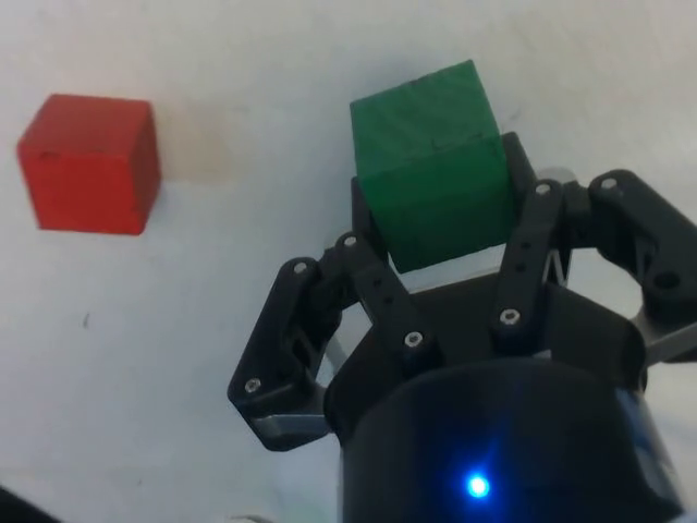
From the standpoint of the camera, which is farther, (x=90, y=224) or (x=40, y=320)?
(x=40, y=320)

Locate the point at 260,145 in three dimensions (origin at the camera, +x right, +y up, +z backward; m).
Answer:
(-0.047, 0.067, -0.347)

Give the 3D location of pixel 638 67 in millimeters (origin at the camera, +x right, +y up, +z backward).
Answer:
(136, 97, -315)

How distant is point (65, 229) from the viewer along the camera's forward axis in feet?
1.07

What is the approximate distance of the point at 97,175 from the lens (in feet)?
0.99

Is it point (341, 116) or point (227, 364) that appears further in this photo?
point (227, 364)

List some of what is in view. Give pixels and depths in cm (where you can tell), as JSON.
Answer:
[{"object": "green block", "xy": [430, 158]}, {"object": "red block", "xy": [90, 163], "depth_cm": 29.7}]

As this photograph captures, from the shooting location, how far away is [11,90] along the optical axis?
32.8cm

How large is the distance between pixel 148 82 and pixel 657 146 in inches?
10.15

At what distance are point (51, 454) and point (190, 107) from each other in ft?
1.21

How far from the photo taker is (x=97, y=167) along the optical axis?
0.30 meters

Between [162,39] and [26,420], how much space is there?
35.3 centimetres

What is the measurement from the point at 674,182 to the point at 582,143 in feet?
0.20

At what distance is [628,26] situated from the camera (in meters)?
0.30

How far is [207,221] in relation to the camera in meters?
0.38

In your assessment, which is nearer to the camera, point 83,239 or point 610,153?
point 610,153

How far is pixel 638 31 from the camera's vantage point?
0.994 ft

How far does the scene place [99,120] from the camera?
0.31m
